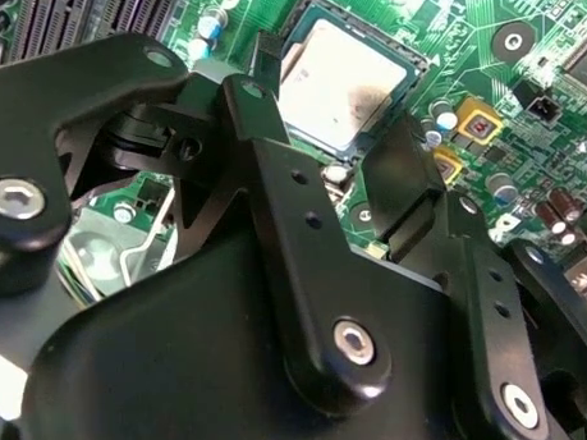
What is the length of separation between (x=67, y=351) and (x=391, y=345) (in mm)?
46

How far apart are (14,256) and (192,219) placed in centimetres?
5.3

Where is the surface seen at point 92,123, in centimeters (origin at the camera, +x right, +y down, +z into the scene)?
(-3.5, -1.7, 8.8)

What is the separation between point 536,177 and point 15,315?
16.1 cm

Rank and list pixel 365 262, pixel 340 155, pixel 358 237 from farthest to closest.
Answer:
pixel 358 237
pixel 340 155
pixel 365 262

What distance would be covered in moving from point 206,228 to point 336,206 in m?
0.09

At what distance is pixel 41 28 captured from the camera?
5.38 inches

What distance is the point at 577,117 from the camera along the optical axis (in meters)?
0.15

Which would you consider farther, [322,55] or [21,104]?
[322,55]

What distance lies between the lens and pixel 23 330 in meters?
0.06

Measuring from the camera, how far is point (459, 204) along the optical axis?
122 mm

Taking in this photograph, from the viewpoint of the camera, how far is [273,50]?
133 mm

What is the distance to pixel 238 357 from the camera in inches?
2.62

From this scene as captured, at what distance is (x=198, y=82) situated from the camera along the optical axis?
0.12m

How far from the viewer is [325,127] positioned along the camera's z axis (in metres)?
0.15

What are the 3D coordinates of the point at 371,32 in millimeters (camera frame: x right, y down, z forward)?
(22, -52, 138)

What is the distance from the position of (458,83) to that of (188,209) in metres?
0.09

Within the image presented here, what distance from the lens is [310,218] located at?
8.6 centimetres

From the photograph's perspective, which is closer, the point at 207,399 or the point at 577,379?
the point at 207,399

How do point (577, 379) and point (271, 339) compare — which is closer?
point (271, 339)

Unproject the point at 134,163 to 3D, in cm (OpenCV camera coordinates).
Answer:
(-3.4, -1.2, 11.0)

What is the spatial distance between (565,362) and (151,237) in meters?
0.14

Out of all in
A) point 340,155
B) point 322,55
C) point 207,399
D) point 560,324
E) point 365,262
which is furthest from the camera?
point 340,155
